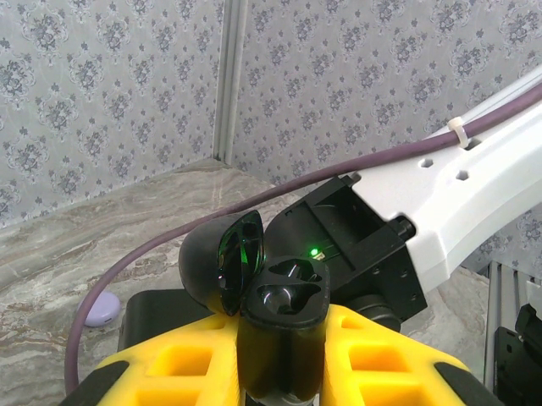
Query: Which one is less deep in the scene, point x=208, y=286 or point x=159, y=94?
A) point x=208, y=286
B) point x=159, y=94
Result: A) point x=208, y=286
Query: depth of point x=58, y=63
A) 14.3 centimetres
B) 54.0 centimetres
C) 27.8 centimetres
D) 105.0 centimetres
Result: B) 54.0 centimetres
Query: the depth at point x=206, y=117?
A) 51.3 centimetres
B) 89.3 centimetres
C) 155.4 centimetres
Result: B) 89.3 centimetres
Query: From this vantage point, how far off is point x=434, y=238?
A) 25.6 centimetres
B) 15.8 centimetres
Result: B) 15.8 centimetres
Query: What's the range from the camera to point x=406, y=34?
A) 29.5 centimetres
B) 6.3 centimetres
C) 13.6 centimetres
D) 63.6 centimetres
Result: D) 63.6 centimetres
